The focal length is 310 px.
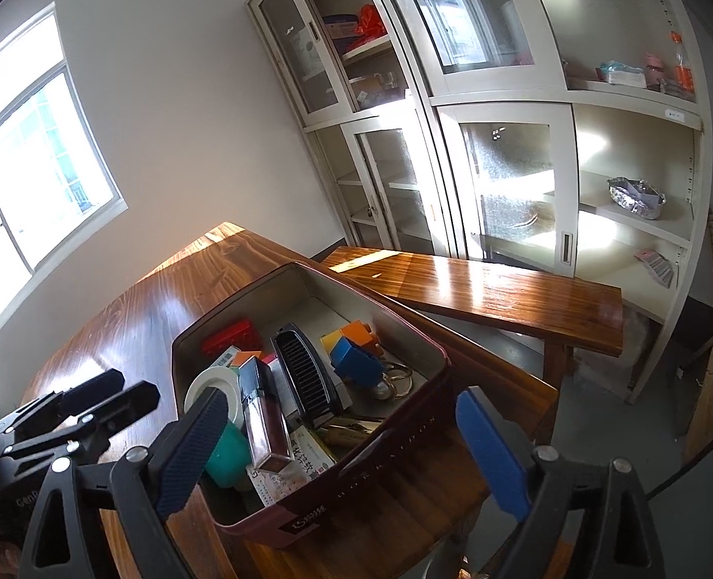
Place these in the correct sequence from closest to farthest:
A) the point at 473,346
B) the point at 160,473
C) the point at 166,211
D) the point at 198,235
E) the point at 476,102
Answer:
the point at 160,473 < the point at 473,346 < the point at 476,102 < the point at 166,211 < the point at 198,235

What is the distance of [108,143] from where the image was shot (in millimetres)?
927

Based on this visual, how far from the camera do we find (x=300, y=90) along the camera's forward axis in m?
1.277

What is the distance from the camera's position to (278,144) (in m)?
1.421

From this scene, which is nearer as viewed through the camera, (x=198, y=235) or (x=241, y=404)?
(x=241, y=404)

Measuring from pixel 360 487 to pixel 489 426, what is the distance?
0.122 meters

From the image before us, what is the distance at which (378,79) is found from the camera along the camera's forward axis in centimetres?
105.6

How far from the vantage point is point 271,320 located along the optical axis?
0.363 m

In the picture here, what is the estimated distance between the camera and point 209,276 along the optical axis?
0.570 meters

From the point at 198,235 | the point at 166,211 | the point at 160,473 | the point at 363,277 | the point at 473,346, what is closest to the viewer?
the point at 160,473

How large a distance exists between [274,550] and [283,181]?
1.585 metres

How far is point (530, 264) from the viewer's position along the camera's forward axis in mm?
908

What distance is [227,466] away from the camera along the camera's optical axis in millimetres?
161

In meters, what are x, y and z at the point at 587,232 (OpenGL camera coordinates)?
(0.686, 0.180, -0.704)

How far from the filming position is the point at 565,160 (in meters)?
0.581

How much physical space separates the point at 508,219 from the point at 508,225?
0.079 feet

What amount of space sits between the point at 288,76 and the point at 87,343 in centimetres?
143.1

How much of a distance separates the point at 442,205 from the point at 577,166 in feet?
1.795

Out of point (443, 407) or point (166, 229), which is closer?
point (443, 407)

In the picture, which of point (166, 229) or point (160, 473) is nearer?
point (160, 473)

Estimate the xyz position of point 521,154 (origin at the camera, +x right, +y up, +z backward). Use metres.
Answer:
(0.467, 0.383, -0.709)

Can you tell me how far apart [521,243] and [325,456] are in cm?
98.5

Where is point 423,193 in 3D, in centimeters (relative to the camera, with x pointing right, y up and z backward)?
(25.6, 36.8, -110.4)
